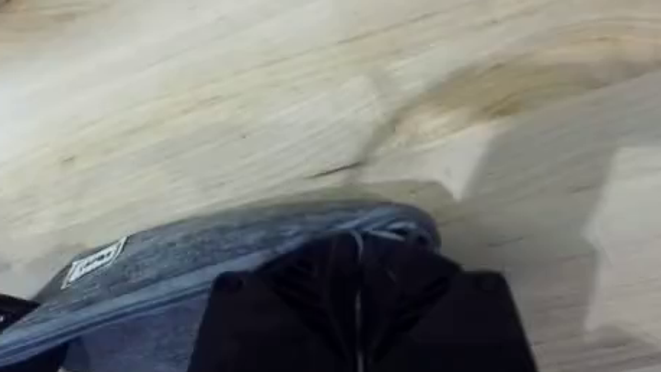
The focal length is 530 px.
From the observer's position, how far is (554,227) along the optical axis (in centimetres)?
25.9

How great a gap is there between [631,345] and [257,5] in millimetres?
266

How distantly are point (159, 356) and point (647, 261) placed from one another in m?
0.245

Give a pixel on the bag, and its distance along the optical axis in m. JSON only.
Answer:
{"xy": [176, 271], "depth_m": 0.228}

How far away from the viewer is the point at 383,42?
283 mm

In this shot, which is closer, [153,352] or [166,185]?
[153,352]

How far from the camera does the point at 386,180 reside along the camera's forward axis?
0.283 metres

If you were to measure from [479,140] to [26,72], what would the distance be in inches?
11.32

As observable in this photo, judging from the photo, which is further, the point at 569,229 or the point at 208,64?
the point at 208,64

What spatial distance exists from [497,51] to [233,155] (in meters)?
0.155

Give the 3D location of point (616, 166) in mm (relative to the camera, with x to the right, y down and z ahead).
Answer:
(139, -9, 250)

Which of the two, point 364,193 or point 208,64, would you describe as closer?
point 364,193

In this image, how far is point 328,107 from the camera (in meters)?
0.292

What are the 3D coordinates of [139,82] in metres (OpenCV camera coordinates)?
(-0.115, -0.062, 0.326)

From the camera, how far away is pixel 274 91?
0.988ft

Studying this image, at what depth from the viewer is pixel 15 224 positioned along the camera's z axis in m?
0.356

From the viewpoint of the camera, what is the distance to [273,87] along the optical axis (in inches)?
11.86

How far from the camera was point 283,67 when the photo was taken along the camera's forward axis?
0.982 feet
